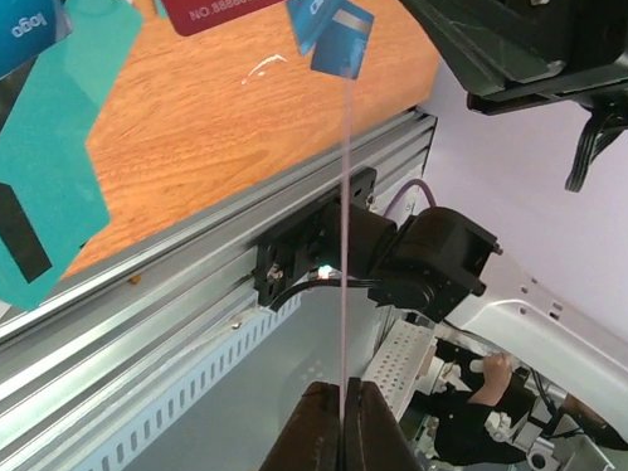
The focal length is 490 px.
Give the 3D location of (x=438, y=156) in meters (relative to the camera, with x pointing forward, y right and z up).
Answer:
(0.712, 0.183, 0.115)

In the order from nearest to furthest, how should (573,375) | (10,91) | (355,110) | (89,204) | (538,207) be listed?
1. (10,91)
2. (89,204)
3. (573,375)
4. (355,110)
5. (538,207)

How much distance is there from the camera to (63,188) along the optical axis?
21.5 cm

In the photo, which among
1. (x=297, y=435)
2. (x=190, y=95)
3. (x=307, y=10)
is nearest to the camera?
(x=297, y=435)

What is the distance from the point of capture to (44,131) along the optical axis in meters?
0.195

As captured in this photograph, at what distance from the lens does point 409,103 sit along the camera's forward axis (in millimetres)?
573

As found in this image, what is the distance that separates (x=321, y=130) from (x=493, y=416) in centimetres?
118.4

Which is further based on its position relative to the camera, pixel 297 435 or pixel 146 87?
pixel 146 87

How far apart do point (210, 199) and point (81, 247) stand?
0.090 m

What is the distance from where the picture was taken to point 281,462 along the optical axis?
0.207 ft

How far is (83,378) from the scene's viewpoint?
0.893 ft

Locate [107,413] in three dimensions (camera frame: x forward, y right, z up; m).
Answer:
(0.298, -0.122, -0.106)

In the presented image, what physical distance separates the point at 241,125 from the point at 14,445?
20.8cm

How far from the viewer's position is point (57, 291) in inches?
9.47

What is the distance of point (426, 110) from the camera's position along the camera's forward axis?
687mm

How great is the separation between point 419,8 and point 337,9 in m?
0.191

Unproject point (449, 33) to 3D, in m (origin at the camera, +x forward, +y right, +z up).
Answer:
(0.180, 0.051, 0.075)

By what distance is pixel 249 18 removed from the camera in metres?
0.275

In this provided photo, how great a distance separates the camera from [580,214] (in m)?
0.637

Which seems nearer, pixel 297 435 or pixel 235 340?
pixel 297 435

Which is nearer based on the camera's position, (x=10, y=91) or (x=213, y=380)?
(x=10, y=91)

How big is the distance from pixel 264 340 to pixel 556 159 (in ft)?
1.458

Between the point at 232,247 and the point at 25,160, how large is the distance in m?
0.174
